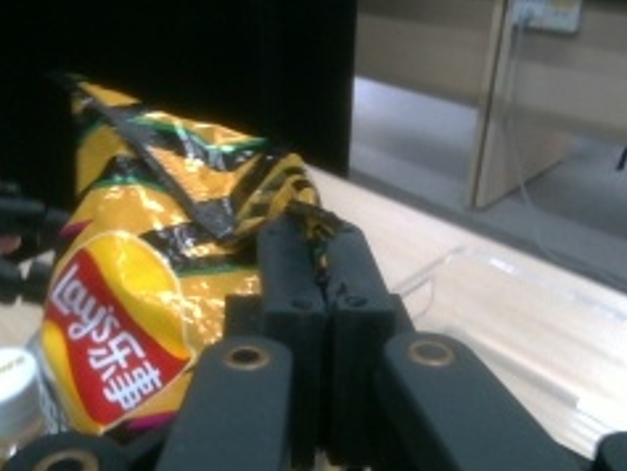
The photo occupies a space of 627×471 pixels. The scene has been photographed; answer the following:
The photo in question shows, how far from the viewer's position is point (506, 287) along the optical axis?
0.525m

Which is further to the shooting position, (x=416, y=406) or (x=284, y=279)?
(x=284, y=279)

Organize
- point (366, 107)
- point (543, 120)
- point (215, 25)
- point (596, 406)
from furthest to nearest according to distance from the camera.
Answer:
point (366, 107) > point (543, 120) > point (215, 25) > point (596, 406)

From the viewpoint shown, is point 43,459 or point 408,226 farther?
point 408,226

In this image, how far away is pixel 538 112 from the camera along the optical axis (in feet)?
5.470

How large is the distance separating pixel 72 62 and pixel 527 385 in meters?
1.169

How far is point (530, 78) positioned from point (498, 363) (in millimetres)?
1376

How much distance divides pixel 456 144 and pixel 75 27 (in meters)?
1.564

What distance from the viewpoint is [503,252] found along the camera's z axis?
22.64 inches

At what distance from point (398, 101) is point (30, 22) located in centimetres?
189.0

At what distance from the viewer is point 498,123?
1752 mm

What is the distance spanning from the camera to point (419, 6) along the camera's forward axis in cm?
175.1

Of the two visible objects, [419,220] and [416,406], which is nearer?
[416,406]

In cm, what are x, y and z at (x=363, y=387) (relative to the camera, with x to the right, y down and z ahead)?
(0.7, 2.1, 8.2)

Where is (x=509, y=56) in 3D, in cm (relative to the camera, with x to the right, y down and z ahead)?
(53.7, -49.6, 164.6)

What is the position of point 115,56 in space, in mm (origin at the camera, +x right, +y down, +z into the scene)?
(-466, -420, 1302)

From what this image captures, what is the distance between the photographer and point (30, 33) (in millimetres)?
1142

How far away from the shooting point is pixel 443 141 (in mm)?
2370

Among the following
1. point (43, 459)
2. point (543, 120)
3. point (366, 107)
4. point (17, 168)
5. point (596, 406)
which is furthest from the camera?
point (366, 107)

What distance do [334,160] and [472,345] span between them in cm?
114.3

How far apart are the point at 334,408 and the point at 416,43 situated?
1856 mm

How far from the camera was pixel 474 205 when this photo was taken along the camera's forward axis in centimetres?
191.3

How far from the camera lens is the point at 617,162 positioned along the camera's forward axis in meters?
2.215
